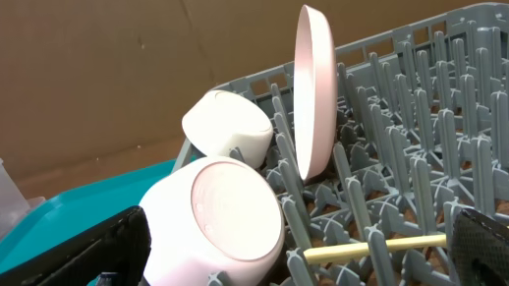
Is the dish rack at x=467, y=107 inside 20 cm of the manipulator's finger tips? No
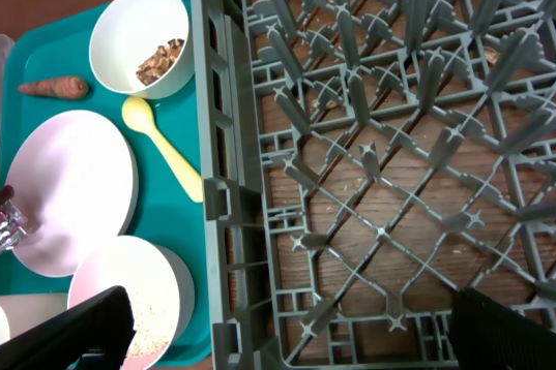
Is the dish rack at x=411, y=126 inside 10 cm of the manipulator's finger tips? No
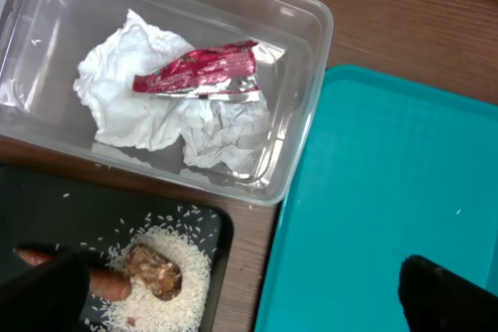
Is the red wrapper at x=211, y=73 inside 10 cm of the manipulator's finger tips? No
